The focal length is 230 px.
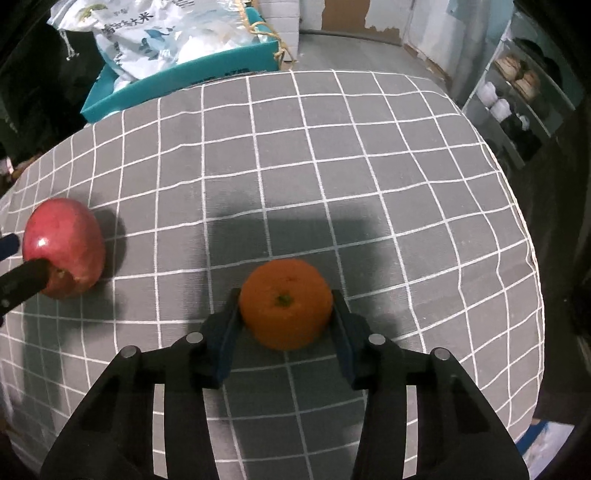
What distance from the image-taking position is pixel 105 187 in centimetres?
15.4

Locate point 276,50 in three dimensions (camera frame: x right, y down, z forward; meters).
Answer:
(-0.015, -0.290, 0.262)

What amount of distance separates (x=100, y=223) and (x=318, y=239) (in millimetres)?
178

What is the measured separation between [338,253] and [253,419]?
11.8 centimetres

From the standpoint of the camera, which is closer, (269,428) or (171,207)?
(269,428)

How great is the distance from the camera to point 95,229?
111 millimetres

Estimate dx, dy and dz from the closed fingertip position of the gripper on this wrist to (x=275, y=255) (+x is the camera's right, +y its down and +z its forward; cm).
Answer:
(-0.8, -2.6, 1.1)

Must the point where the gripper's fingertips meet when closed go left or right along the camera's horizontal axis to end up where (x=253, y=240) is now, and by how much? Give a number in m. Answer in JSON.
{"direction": "left", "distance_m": 0.021}

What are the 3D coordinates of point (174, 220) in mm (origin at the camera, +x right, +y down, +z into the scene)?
(-79, -13, 148)

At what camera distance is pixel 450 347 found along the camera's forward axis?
0.347ft

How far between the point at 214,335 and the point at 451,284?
0.143 m

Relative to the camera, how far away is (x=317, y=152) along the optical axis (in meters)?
0.161

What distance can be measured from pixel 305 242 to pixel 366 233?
4.0cm

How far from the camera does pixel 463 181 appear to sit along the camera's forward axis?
0.451 ft

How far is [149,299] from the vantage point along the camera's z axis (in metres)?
0.132

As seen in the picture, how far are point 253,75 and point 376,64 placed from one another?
44.95 inches

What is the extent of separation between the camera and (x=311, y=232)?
14.4cm

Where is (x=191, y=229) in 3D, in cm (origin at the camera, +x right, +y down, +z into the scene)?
(-6.4, -0.6, 14.6)

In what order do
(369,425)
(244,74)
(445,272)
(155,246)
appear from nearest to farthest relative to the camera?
(369,425) < (445,272) < (155,246) < (244,74)

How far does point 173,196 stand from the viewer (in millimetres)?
152

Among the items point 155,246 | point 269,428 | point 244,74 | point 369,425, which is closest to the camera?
point 369,425

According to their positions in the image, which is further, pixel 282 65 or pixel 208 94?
pixel 282 65

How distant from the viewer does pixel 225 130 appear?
16.2cm

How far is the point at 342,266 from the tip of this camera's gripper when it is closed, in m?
0.040

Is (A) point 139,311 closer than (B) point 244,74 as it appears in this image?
Yes

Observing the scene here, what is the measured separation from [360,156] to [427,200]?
0.196 feet

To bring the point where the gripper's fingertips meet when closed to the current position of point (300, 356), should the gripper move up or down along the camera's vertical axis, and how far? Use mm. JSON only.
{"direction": "down", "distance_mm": 31}
